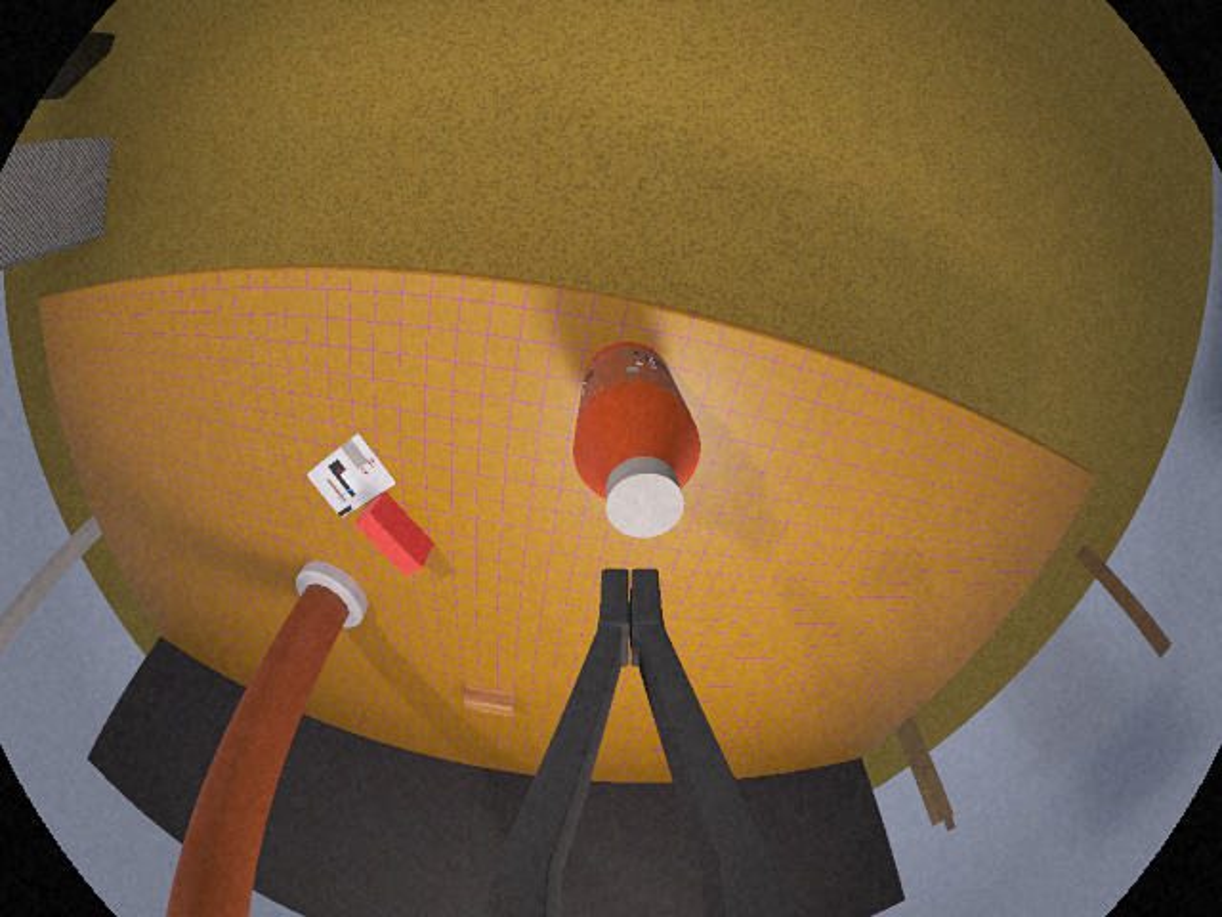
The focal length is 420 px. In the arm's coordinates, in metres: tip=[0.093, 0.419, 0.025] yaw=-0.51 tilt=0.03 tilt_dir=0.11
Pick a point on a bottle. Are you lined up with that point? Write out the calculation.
Bottle: pixel (634, 438)
Spot straight below the gripper: (623, 509)
Offset right in the picture ≈ 0.005 m
Offset up in the picture ≈ 0.019 m
Picture right, in the arm's axes = (cos(yaw), sin(yaw)) = (cos(-0.51), sin(-0.51)) = (0.873, -0.488)
Picture up, in the arm's axes = (-sin(yaw), cos(yaw)) = (0.488, 0.873)
Move = offset right × picture right + offset up × picture up = 0.005 × (0.873, -0.488) + 0.019 × (0.488, 0.873) = (0.014, 0.014) m
Target = tip + move = (0.093, 0.419) + (0.014, 0.014) = (0.107, 0.433) m
Distance to move = √(0.014² + 0.014²) = 0.01980 m
Lined up (within 0.02 m)? 0.01980 < 0.02, so yes
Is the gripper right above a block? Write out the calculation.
Block: pixel (396, 533)
Spot straight below the gripper: (623, 509)
Offset right in the picture ≈ -0.185 m
Offset up in the picture ≈ -0.112 m
Picture right, in the arm's axes = (cos(yaw), sin(yaw)) = (cos(-0.51), sin(-0.51)) = (0.873, -0.488)
Picture up, in the arm's axes = (-sin(yaw), cos(yaw)) = (0.488, 0.873)
Move = offset right × picture right + offset up × picture up = -0.185 × (0.873, -0.488) + (-0.112) × (0.488, 0.873) = (-0.216, -0.007) m
Target = tip + move = (0.093, 0.419) + (-0.216, -0.007) = (-0.123, 0.412) m
Distance to move = √((-0.216)² + (-0.007)²) = 0.216 m
Lined up (within 0.02 m)? 0.216 ≥ 0.02, so no
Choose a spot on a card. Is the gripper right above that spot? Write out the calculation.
Card: pixel (350, 476)
Spot straight below the gripper: (623, 509)
Offset right in the picture ≈ -0.233 m
Offset up in the picture ≈ -0.072 m (measured parallel to the ground, though from here the point appears above the landing spot)
Picture right, in the arm's axes = (cos(yaw), sin(yaw)) = (cos(-0.51), sin(-0.51)) = (0.873, -0.488)
Picture up, in the arm's axes = (-sin(yaw), cos(yaw)) = (0.488, 0.873)
Move = offset right × picture right + offset up × picture up = -0.233 × (0.873, -0.488) + (-0.072) × (0.488, 0.873) = (-0.239, 0.051) m
Target = tip + move = (0.093, 0.419) + (-0.239, 0.051) = (-0.146, 0.470) m
Distance to move = √((-0.239)² + 0.051²) = 0.244 m
Lined up (within 0.02 m)? 0.244 ≥ 0.02, so no
